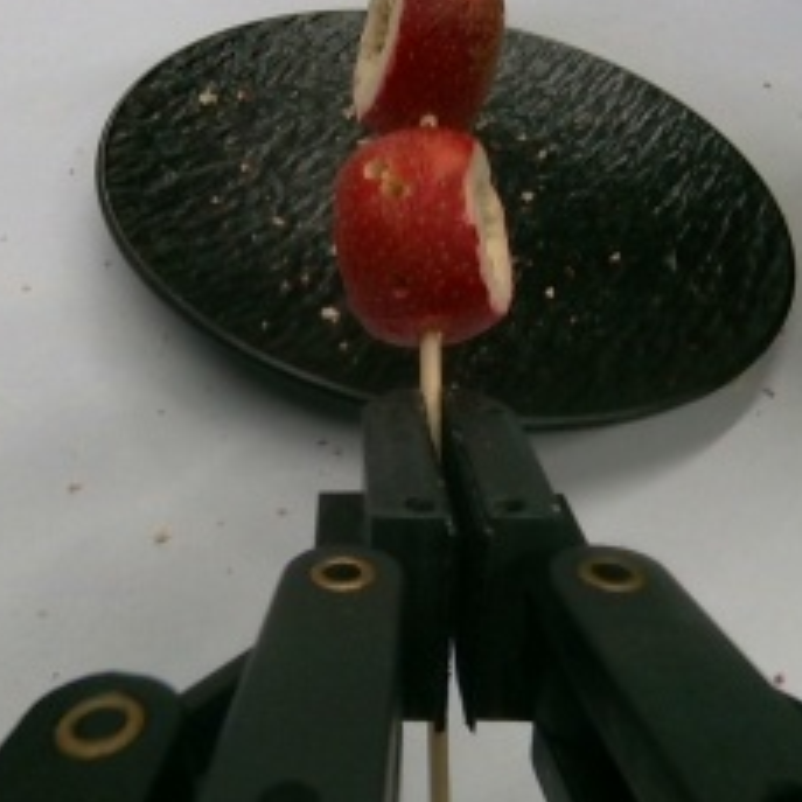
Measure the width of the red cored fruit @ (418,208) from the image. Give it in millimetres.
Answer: 20 millimetres
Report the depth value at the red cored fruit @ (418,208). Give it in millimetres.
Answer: 85 millimetres
